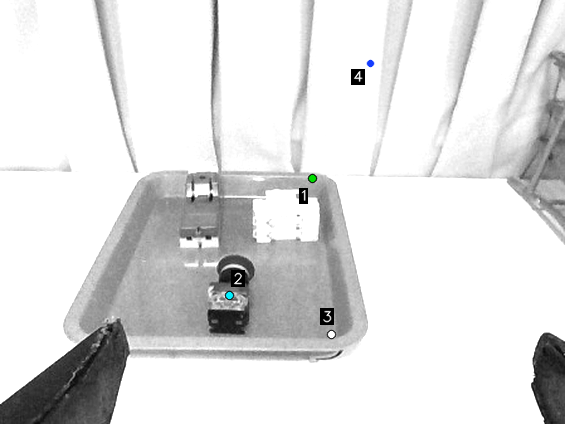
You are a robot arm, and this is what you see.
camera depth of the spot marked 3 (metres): 0.47
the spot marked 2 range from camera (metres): 0.46
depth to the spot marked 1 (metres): 0.68
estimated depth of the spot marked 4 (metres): 0.64
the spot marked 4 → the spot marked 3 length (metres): 0.36
